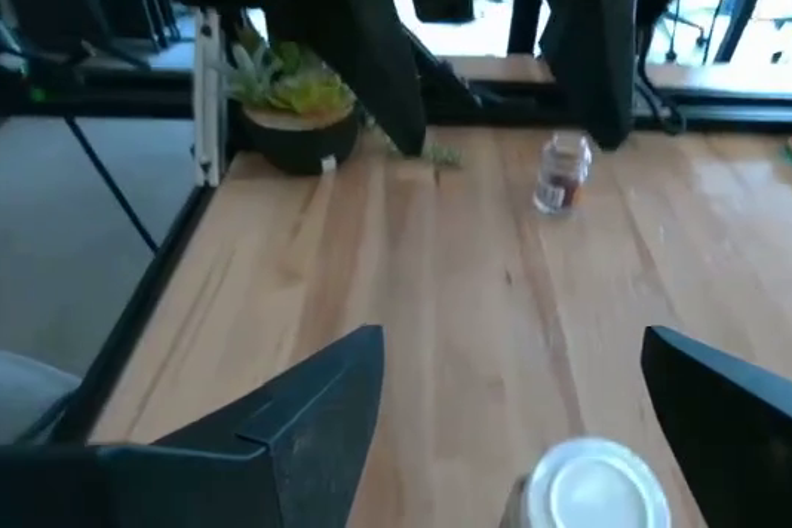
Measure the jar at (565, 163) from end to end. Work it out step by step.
Actual size ≈ 6.6 cm
Opposite edges: (556, 213), (571, 134)
Size in pixels = √((571 − 556)² + (213 − 134)²) = 80 px
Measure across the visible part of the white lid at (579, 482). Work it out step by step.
Actual size ≈ 4.2 cm
Opposite edges: (528, 482), (657, 482)
Size in pixels = 657 − 528 = 129 px
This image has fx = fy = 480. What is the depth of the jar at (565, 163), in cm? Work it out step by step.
Distance from the camera = focal length × actual size / size in pixels = 480 × 6.6 / 80 = 39.6 cm
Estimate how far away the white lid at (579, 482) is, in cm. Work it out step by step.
Distance from the camera = focal length × actual size / size in pixels = 480 × 4.2 / 129 = 15.6 cm
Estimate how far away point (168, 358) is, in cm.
29.6
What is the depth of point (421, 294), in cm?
34.6
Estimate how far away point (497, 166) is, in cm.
46.4
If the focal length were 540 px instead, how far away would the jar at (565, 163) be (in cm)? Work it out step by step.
Distance from the camera = focal length × actual size / size in pixels = 540 × 6.6 / 80 = 44.5 cm
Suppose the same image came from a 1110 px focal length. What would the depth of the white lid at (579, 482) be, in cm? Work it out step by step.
Distance from the camera = focal length × actual size / size in pixels = 1110 × 4.2 / 129 = 36.1 cm
